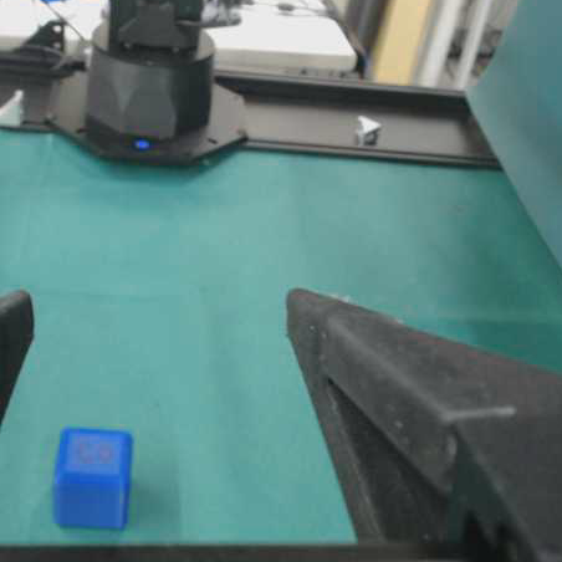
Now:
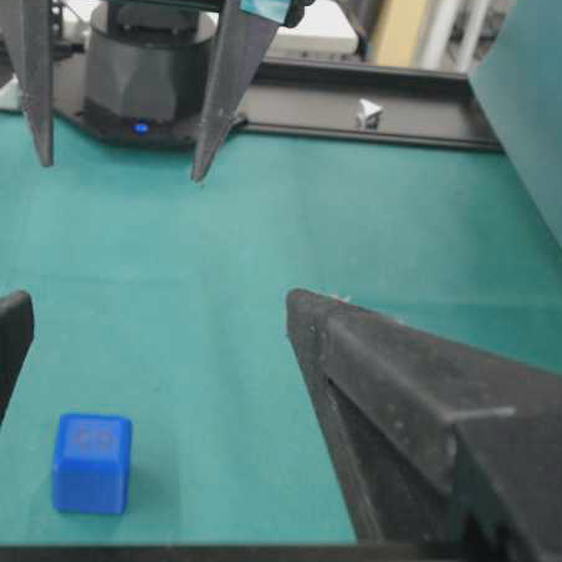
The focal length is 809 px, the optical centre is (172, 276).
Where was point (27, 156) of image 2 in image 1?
[29, 173]
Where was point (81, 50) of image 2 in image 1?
[82, 68]
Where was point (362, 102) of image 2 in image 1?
[361, 119]
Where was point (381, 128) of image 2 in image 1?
[379, 145]
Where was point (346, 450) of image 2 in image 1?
on the gripper
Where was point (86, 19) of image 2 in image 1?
[87, 37]
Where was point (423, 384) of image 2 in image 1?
on the gripper
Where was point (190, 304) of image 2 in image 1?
[191, 318]
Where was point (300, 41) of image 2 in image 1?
[299, 59]
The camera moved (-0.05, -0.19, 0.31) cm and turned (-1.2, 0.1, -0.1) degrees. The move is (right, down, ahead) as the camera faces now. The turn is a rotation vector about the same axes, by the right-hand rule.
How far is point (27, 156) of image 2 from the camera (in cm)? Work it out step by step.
Same point in image 1: (29, 173)
Lens distortion: small
Without the rotation = (29, 173) rotated by (1.2, -0.1, 0.1) degrees = (27, 155)
Disparity in y = 155 - 156 = -1 px, too small to triangulate
Estimated depth ≈ 70.9 cm
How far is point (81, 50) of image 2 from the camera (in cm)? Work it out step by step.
Same point in image 1: (82, 68)
Lens distortion: small
Without the rotation = (82, 68) rotated by (1.2, -0.1, 0.1) degrees = (80, 50)
Disparity in x = 80 - 81 = -1 px, too small to triangulate
Estimated depth ≈ 85.6 cm
